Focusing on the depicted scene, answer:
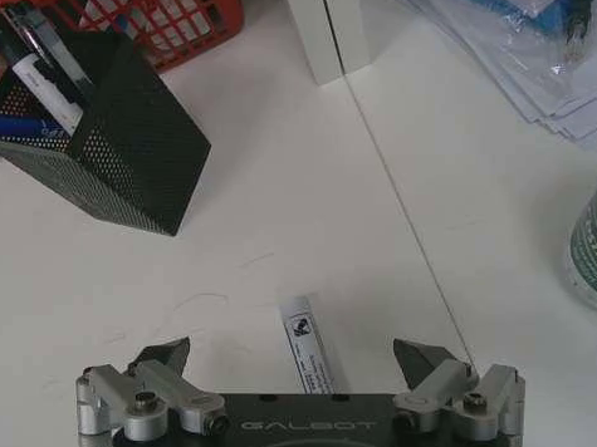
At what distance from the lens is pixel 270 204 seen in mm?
311

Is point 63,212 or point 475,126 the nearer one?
point 475,126

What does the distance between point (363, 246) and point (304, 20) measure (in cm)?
13.3

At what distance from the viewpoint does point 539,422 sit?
231 millimetres

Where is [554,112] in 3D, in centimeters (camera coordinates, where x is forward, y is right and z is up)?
(28.1, 14.1, 6.1)

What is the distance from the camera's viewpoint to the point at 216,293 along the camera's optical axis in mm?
297

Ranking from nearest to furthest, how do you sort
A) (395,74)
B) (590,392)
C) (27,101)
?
1. (590,392)
2. (27,101)
3. (395,74)

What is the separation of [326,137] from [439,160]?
7.2 centimetres

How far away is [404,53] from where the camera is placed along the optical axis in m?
0.329

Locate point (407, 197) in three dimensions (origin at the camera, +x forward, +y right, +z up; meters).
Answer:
(0.291, 0.063, 0.015)

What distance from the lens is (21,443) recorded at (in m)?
0.290

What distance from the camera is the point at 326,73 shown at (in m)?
0.327

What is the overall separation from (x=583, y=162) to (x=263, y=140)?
0.615ft

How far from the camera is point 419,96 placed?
1.032 ft

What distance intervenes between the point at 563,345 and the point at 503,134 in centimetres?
12.1

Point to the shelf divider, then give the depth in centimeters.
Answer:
(312, 3), 27.4 centimeters

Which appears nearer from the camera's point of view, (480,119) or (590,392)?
(590,392)

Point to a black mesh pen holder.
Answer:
(104,141)

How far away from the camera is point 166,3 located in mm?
328
